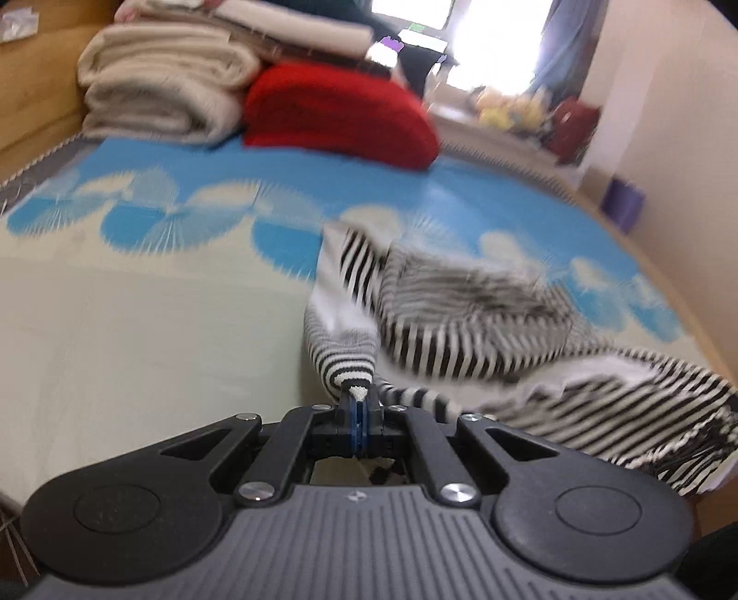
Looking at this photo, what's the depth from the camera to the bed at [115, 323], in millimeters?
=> ~352 mm.
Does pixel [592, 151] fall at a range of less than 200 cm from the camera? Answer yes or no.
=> Yes.
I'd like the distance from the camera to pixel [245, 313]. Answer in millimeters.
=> ~424 mm.
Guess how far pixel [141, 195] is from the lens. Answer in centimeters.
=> ~57.5 cm.
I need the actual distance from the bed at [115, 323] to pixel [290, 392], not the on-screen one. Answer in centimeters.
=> ~24.6 cm.
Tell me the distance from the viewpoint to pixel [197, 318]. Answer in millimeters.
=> ~397 mm.
